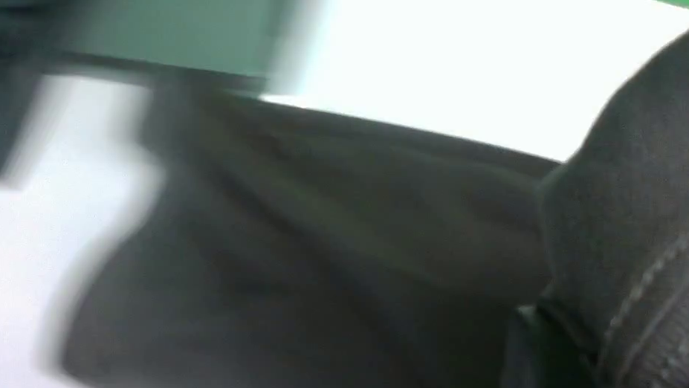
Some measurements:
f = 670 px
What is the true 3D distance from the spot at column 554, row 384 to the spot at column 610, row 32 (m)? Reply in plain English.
Close to 0.369 m.
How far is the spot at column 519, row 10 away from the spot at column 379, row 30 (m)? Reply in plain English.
My estimate is 0.092 m.
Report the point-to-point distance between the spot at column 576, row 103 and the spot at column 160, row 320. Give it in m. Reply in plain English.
About 0.294 m apart.
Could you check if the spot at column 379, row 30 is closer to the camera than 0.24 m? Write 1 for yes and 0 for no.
0
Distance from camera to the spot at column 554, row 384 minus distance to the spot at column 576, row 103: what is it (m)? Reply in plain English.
Just about -0.313 m.
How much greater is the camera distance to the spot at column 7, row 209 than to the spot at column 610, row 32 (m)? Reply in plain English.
0.103 m, approximately.
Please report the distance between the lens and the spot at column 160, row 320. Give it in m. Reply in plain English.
Estimated at 0.442 m.
